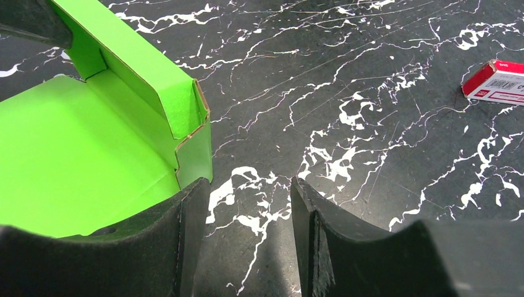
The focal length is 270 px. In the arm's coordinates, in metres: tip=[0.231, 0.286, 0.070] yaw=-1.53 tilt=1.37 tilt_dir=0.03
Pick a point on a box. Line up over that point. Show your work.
Box: pixel (495, 85)
Spot straight below the gripper: (244, 211)
Offset right in the image ≈ 0.236 m
Offset up in the image ≈ 0.119 m
Image right, in the arm's axes = (cos(yaw), sin(yaw)) = (cos(-1.53), sin(-1.53)) = (0.041, -0.999)
Image up, in the arm's axes = (-sin(yaw), cos(yaw)) = (0.999, 0.041)
Move = offset right · image right + offset up · image up = 0.236 · (0.041, -0.999) + 0.119 · (0.999, 0.041) = (0.129, -0.231) m
Target = tip + move = (0.231, 0.286) + (0.129, -0.231) = (0.360, 0.055) m
Length of the move = √(0.129² + (-0.231)²) = 0.265 m
Lined up already (within 0.02 m)? 0.265 ≥ 0.02, so no
